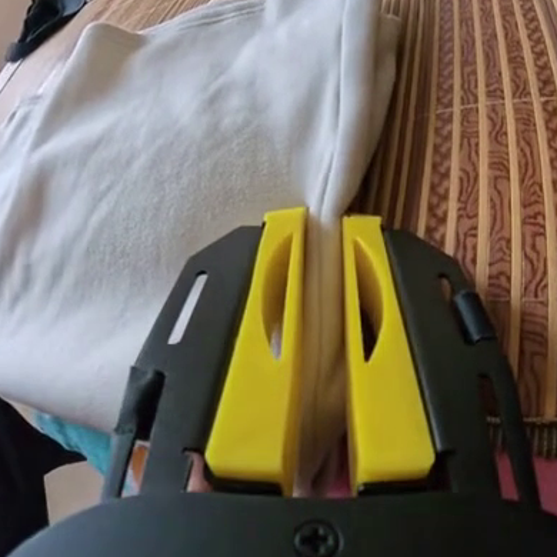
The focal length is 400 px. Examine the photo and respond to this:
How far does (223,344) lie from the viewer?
0.083m

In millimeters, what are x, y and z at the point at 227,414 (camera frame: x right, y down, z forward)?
(-9, 25, 71)

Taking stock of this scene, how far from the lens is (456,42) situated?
0.176 metres

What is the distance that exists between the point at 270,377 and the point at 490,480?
0.143 feet

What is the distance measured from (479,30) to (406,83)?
55 millimetres

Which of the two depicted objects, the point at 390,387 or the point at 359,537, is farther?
the point at 390,387

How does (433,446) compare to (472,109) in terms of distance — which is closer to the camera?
(433,446)

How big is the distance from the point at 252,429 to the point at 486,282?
0.096 meters

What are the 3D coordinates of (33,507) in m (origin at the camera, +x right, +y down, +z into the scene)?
(-0.269, 0.253, 0.361)

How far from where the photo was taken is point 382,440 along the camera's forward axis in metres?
0.065

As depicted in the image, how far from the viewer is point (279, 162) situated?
0.163 metres

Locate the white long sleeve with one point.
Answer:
(159, 174)

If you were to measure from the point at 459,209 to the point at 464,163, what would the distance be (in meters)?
0.022

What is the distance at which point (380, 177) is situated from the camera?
0.535ft

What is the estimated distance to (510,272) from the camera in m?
0.121

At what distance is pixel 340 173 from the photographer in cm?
14.5

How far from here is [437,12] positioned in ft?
0.634

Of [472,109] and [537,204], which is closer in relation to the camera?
[537,204]
